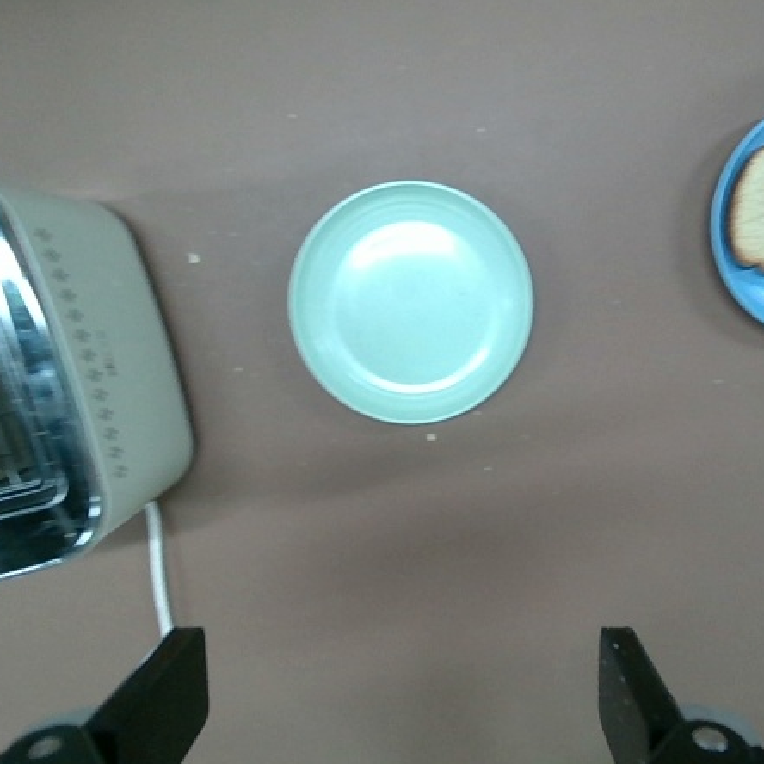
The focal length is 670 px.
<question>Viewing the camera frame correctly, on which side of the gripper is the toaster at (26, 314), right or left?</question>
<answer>Left.</answer>
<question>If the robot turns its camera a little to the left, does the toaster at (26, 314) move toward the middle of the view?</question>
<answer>Yes.</answer>
